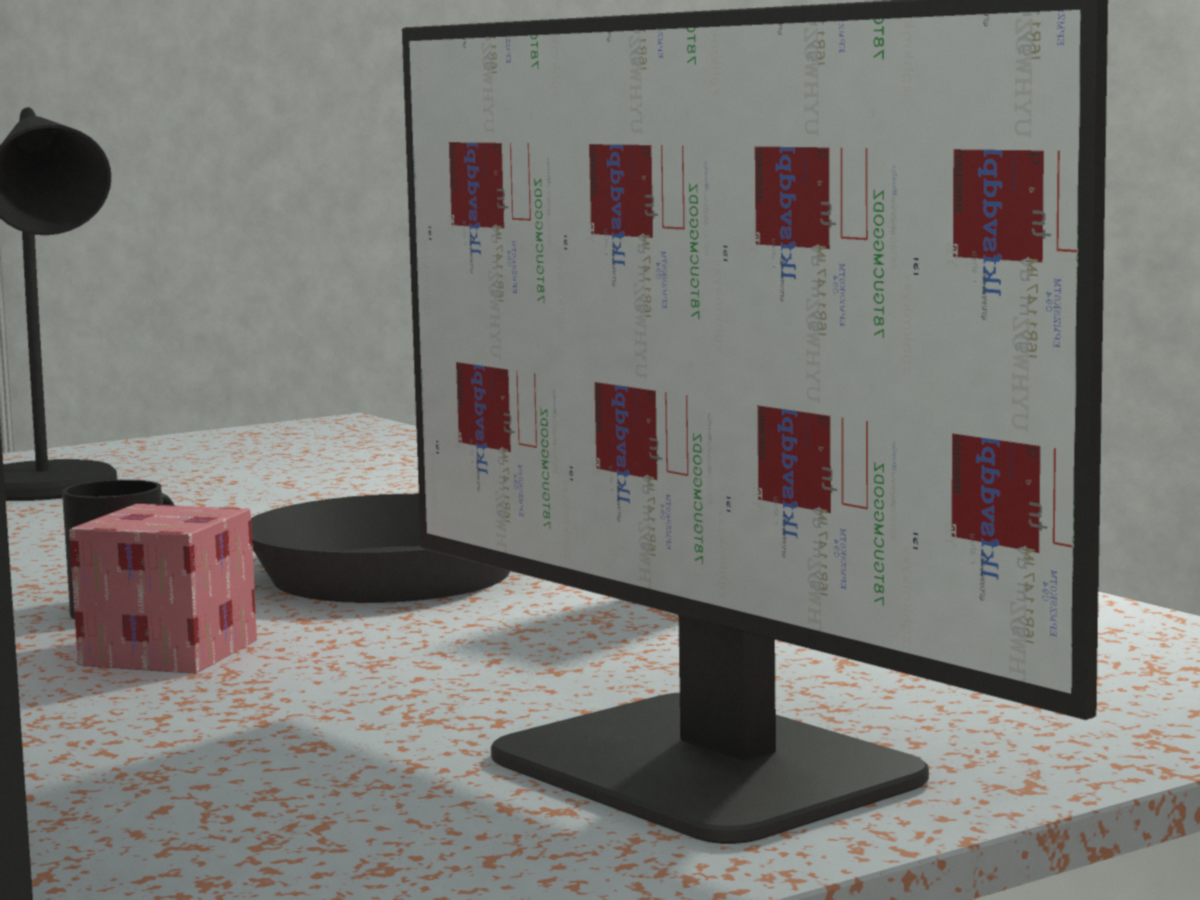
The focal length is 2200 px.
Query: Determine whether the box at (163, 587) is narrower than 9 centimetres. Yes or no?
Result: No.
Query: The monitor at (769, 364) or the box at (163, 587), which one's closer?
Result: The monitor.
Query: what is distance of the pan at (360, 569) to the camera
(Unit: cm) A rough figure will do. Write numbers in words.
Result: One hundred sixty-seven centimetres.
